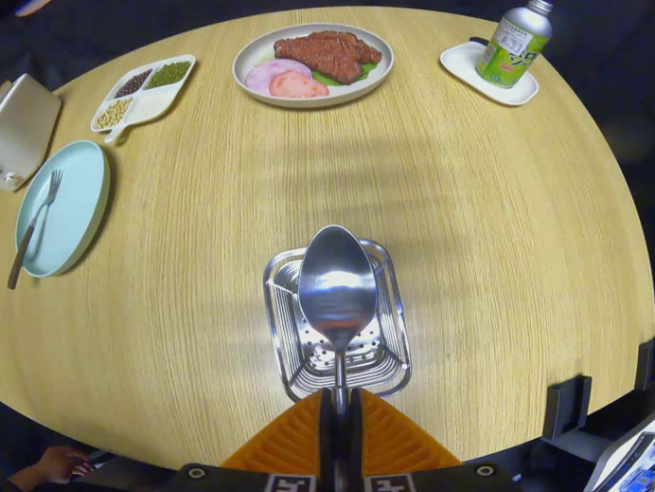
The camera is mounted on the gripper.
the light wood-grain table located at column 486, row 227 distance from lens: 0.279 metres.
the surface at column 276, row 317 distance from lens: 0.252 metres.
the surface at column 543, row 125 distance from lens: 0.312 metres.
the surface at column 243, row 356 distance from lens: 0.265 metres.
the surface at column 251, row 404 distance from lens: 0.253 metres.
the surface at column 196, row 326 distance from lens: 0.274 metres.
